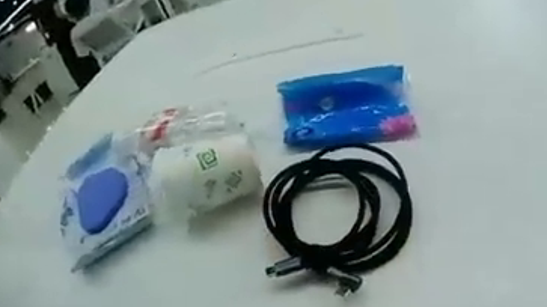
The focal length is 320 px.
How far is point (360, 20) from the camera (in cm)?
49.5
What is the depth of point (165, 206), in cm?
25.7
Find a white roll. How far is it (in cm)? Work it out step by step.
Location: (199, 176)
Edge pixels: (153, 187), (256, 166)
Size in pixels = sqrt((256 - 153)**2 + (187 - 166)**2) = 105 px
True size ~ 8.8 cm
Distance = focal length * true size / size in pixels = 320 * 8.8 / 105 = 26.8 cm
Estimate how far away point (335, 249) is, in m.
0.208
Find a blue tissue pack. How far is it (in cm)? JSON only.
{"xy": [359, 106], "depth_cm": 29.7}
